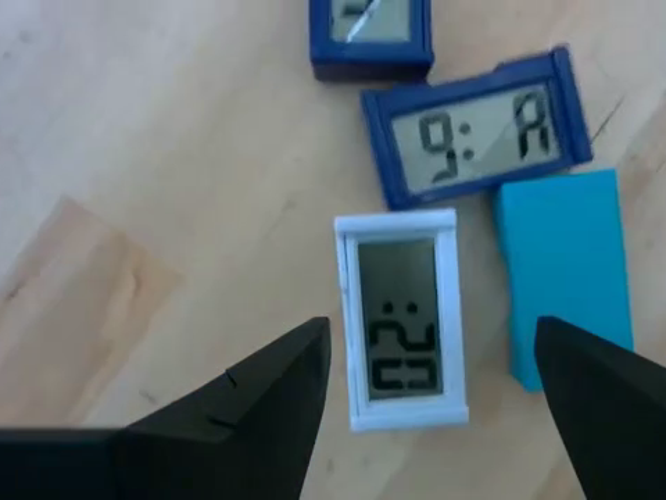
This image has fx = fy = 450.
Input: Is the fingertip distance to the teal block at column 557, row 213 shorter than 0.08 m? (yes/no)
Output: yes
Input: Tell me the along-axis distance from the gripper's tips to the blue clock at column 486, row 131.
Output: Approximately 0.038 m.
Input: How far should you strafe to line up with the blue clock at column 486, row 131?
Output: 0.016 m to the right, more or less.
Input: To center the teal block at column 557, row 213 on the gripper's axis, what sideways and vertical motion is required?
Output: Go 0.036 m to the right and 0.022 m up.
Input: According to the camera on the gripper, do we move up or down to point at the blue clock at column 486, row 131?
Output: Needs to go up.
